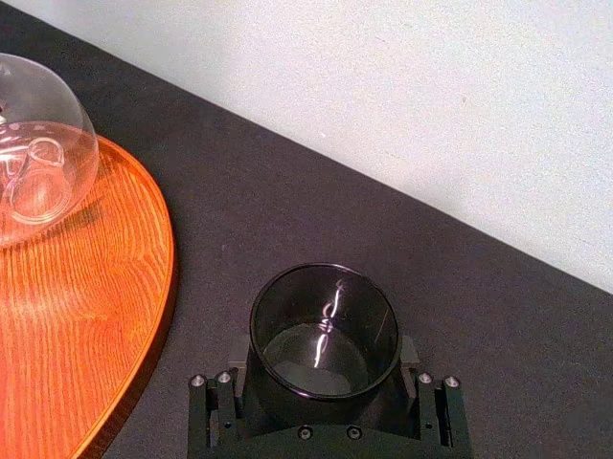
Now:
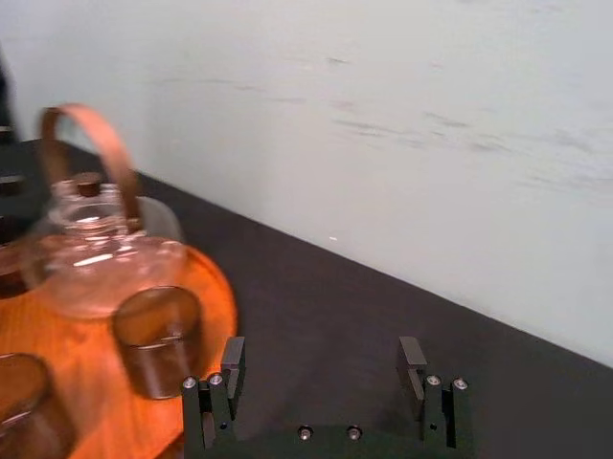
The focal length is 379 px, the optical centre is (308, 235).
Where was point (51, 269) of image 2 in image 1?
out of view
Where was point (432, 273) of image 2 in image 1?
[458, 194]
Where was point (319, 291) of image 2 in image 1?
[300, 212]
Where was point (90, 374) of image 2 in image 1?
out of view
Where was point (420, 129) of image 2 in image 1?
out of view
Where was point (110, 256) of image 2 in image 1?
out of view
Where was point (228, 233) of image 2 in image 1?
[177, 122]
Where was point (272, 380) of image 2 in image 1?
[225, 352]
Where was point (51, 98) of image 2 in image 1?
out of view
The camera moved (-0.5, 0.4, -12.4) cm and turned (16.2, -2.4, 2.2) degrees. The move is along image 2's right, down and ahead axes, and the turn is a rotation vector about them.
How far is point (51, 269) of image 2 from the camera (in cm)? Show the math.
In image 1: out of view, so can't triangulate
Depth by eye ≈ 32.8 cm
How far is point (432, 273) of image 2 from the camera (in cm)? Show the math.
In image 1: (458, 194)
Lens distortion: small
Without the rotation = (458, 194) rotated by (-16.2, 2.4, -2.2) degrees = (478, 296)
Parallax in x = 478 - 432 = 46 px
Pixels from centre = 478 - 308 = 170 px
Depth = (focal length · move right - pixels from centre · move ahead) / parallax = (379 · (-0.5) - 170 · (-12.4)) / 46 = (-189.5 - (-2108)) / 46 = 1918.5 / 46 = 41.7 cm
